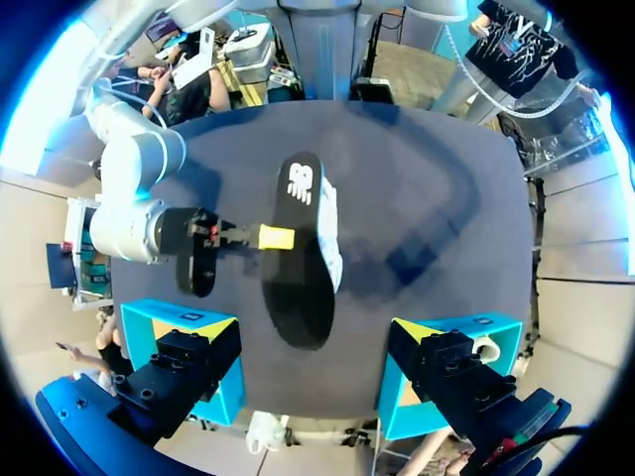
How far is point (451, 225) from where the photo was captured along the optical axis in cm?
49.2

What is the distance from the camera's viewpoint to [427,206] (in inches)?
19.70

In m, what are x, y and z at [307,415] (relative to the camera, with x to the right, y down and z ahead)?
(-0.027, 0.528, 0.482)

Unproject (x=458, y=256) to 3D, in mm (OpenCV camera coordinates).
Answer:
(397, 38, 484)

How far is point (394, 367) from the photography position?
0.406 m

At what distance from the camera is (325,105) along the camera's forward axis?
53.9cm

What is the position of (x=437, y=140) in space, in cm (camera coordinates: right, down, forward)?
(37.1, -31.4, 50.9)

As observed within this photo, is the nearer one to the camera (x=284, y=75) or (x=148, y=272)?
(x=148, y=272)

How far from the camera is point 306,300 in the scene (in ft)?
0.798

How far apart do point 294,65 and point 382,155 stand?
0.659 m

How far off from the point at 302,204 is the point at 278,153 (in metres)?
0.359

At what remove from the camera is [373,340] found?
1.598 ft

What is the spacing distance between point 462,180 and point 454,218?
0.129 m

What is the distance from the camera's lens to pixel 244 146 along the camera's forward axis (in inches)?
21.61

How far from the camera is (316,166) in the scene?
263 mm

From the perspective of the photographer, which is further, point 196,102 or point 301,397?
point 196,102

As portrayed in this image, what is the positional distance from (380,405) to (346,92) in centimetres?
127.4

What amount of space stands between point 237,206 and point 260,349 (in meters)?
0.396

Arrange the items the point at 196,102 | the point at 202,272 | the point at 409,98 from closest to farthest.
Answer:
the point at 202,272
the point at 196,102
the point at 409,98

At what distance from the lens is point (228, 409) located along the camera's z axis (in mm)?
377

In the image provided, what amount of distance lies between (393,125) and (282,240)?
0.520 m

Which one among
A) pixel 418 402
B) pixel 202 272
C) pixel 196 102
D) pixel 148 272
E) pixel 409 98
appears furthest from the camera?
pixel 409 98

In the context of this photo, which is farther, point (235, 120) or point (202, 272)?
point (235, 120)
